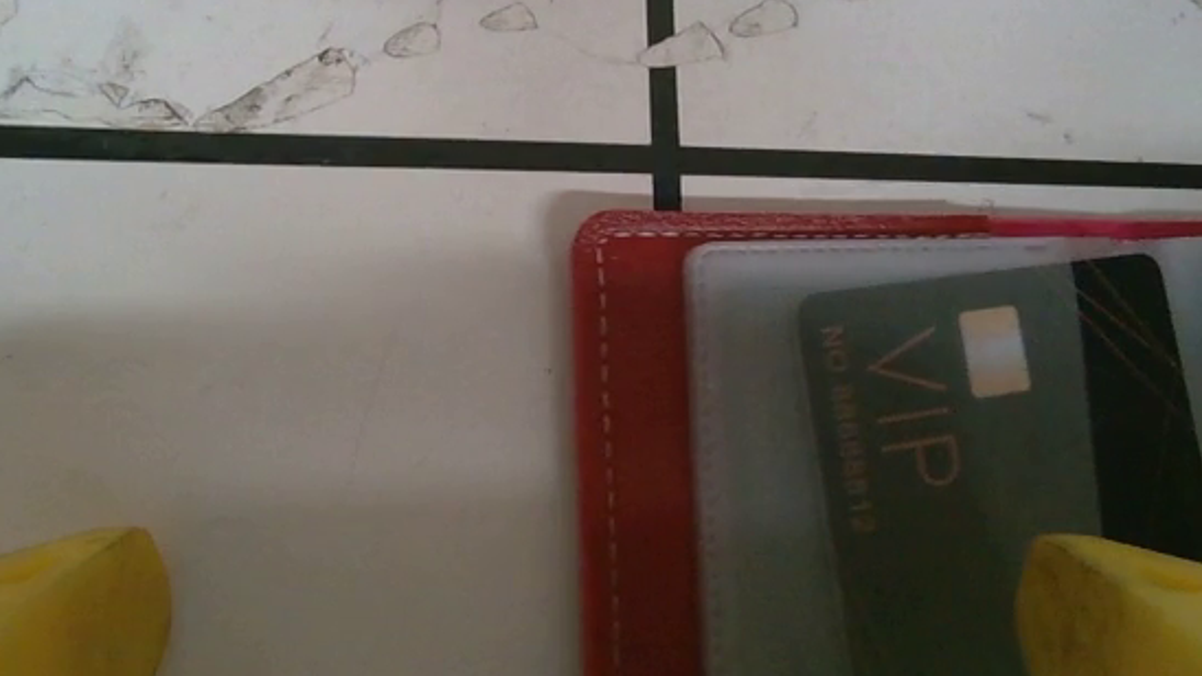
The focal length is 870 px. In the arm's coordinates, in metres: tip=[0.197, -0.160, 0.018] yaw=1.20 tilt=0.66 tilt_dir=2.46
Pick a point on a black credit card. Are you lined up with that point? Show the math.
Black credit card: at (994, 409)
Spot straight below the gripper: (572, 559)
Offset right in the image ≈ 0.052 m
Offset up in the image ≈ 0.018 m
Image right, in the arm's axes = (cos(yaw), sin(yaw)) = (cos(1.20), sin(1.20)) = (0.362, 0.932)
Image up, in the arm's axes = (-sin(yaw), cos(yaw)) = (-0.932, 0.362)
Move = offset right × image right + offset up × image up = 0.052 × (0.362, 0.932) + 0.018 × (-0.932, 0.362) = (0.002, 0.055) m
New position = tip + move = (0.197, -0.160) + (0.002, 0.055) = (0.199, -0.105) m
Length of the move = √(0.002² + 0.055²) = 0.055 m
Lined up (within 0.02 m)? 0.055 ≥ 0.02, so no
